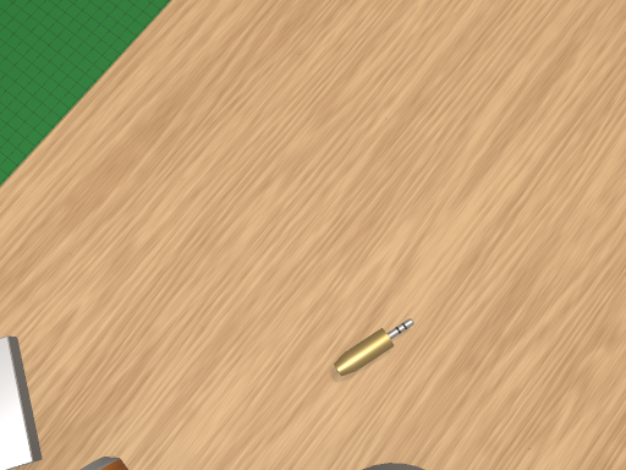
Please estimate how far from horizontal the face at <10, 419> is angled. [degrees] 0°
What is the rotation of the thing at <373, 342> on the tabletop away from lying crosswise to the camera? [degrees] 33°
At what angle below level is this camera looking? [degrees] 77°
